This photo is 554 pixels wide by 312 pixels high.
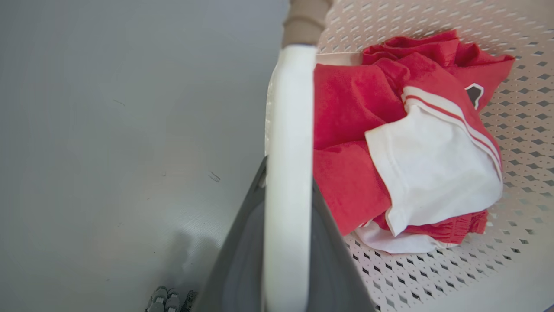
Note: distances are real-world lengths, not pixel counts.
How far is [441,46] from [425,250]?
0.164m

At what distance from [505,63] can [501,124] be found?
0.216 ft

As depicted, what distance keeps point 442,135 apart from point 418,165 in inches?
1.00

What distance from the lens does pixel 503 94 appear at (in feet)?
0.607

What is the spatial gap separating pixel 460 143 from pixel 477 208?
0.209ft

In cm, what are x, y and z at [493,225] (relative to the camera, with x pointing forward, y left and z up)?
(18.6, -20.4, -7.1)

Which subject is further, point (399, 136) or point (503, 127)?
point (503, 127)

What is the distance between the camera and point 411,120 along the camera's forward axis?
131mm

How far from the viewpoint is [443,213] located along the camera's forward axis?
160 mm

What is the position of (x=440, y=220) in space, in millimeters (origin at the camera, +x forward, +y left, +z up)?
(163, -132, -56)

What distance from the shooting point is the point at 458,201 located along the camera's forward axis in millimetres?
157

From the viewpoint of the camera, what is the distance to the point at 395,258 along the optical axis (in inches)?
7.04

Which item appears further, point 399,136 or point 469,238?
point 469,238

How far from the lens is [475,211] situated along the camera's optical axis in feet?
0.535

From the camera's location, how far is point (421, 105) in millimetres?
134

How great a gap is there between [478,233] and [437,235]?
4.0 centimetres

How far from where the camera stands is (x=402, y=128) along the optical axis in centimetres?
13.3

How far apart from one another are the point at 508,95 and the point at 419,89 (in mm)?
127

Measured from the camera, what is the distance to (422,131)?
5.30 inches

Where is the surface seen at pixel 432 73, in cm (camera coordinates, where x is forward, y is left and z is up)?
(14.3, -10.9, 5.3)
